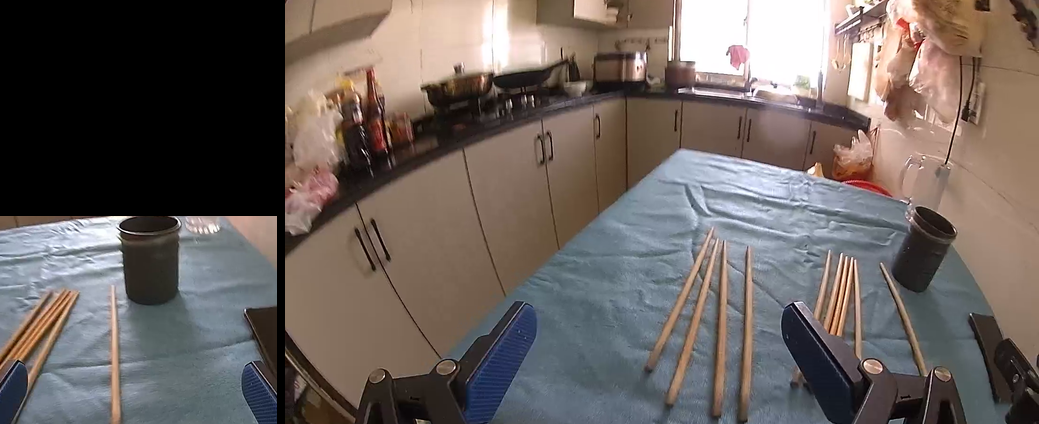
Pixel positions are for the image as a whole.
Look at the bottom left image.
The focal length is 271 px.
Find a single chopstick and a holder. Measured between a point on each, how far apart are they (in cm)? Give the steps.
Single chopstick: at (114, 355), depth: about 27.6 cm
Holder: at (150, 260), depth: about 32.1 cm
Offset across the image: about 11.0 cm
Depth offset = 32.1 - 27.6 = 4.5 cm
Total distance = sqrt(offset across the image^2 + depth offset^2) = sqrt(11.0^2 + 4.5^2) = 11.9 cm
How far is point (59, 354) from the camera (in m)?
0.28
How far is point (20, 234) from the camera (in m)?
0.65
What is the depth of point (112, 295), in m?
0.38
